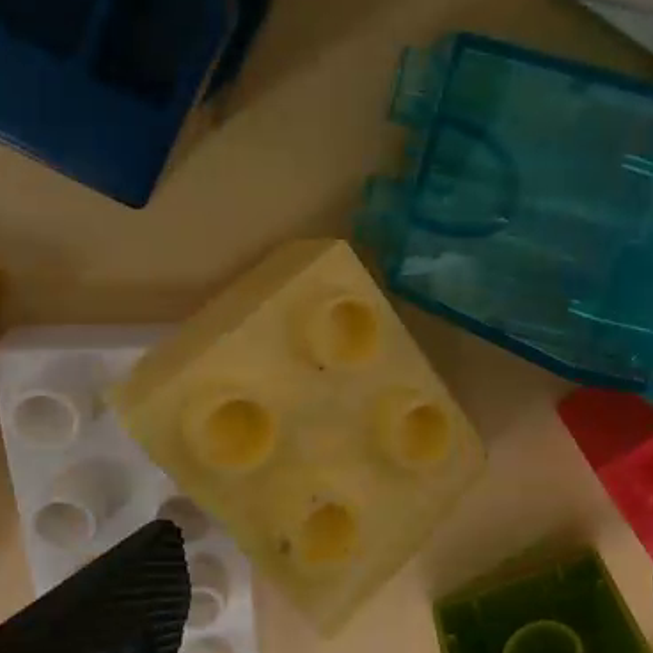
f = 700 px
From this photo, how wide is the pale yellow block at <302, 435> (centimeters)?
4.4 centimeters

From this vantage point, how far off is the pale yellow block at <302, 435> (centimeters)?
8.7 centimeters

